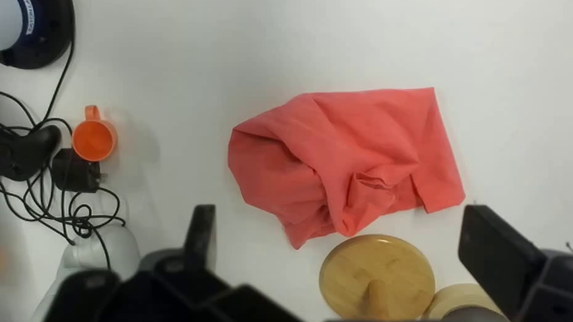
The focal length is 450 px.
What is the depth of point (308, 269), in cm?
71.4
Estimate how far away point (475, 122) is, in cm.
56.8
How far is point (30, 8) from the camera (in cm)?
57.2
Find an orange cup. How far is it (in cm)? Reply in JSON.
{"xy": [93, 140], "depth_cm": 64.7}
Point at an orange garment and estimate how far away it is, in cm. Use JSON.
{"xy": [340, 148], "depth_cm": 51.6}
